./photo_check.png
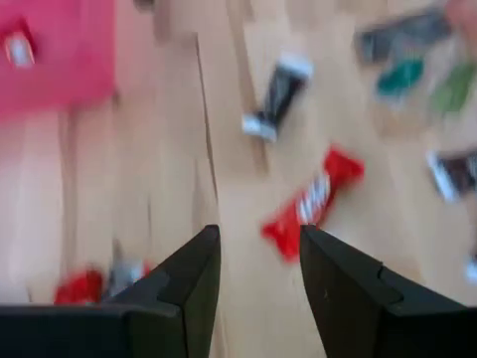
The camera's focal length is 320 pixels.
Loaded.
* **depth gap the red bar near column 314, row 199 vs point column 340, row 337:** 14 cm
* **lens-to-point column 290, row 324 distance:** 22 cm
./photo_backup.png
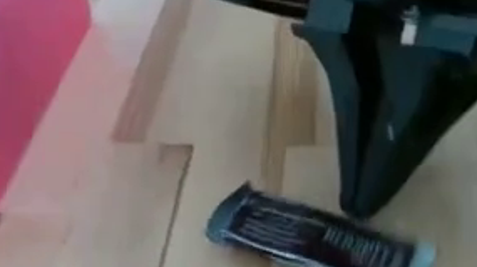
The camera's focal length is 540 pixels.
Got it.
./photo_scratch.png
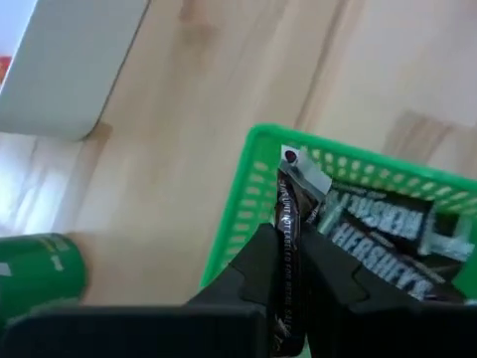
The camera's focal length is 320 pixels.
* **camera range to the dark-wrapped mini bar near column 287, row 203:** 10 cm
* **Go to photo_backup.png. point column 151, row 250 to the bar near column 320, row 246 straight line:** 7 cm
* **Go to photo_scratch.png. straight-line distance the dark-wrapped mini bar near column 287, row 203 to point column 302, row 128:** 12 cm
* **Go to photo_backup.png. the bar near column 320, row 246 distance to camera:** 20 cm
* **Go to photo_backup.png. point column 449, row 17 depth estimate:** 18 cm
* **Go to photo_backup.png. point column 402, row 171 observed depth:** 20 cm
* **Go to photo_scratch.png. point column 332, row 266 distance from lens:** 7 cm
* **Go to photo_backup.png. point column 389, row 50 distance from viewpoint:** 20 cm
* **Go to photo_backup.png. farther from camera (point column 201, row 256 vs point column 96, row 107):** point column 96, row 107
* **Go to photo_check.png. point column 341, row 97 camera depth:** 27 cm
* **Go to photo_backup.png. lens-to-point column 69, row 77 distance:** 31 cm
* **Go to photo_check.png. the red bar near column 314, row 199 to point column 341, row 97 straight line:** 10 cm
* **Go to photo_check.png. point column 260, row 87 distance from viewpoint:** 28 cm
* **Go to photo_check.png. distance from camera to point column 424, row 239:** 22 cm
